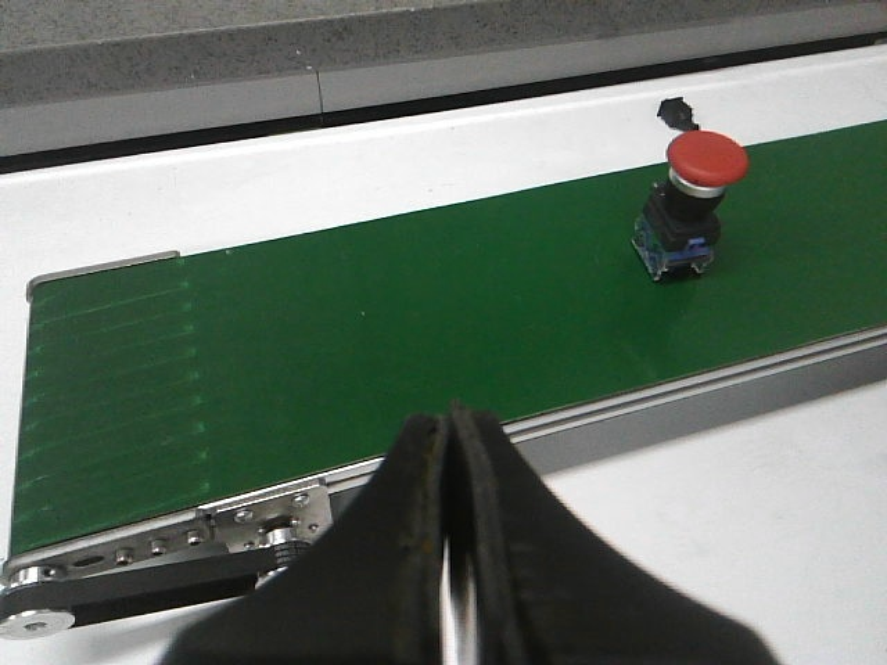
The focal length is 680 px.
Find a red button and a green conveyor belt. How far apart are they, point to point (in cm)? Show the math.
Red button: pixel (707, 158), depth: about 31.0 cm
Green conveyor belt: pixel (214, 374), depth: about 33.0 cm
Gap across the image: about 25.2 cm
Depth gap = 33.0 - 31.0 = 2.0 cm
Total distance = sqrt(gap across the image^2 + depth gap^2) = sqrt(25.2^2 + 2.0^2) = 25.3 cm
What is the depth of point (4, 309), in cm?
43.7
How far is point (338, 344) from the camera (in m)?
0.342
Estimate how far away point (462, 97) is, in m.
0.579
